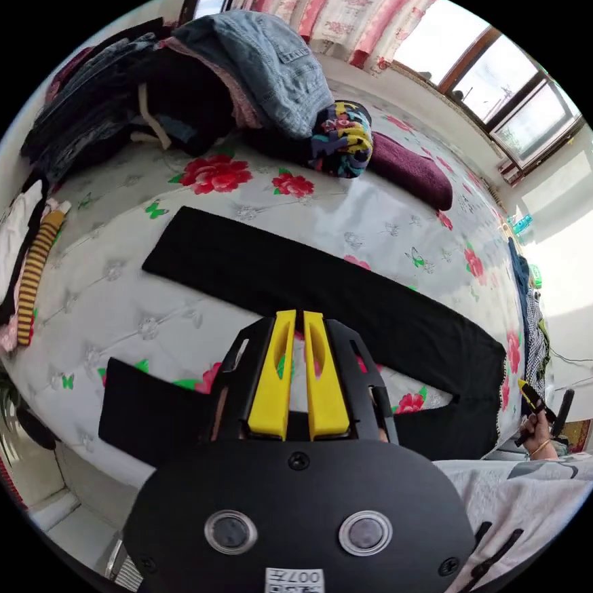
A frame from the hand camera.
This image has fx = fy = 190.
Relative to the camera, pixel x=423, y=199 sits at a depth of 0.489 meters.
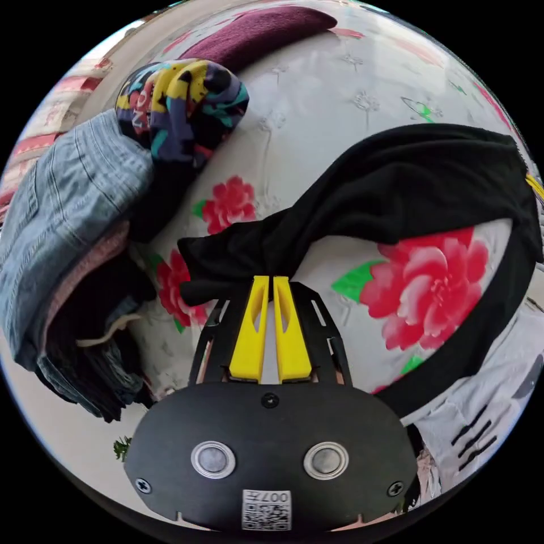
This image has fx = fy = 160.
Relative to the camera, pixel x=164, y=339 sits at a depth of 0.331 meters.
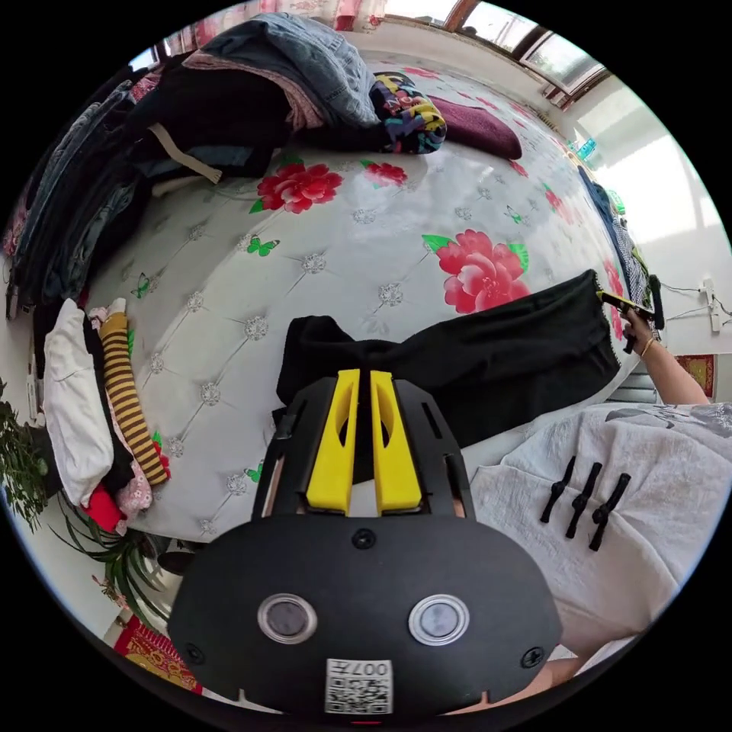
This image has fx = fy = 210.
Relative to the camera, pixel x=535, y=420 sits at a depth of 0.340 meters.
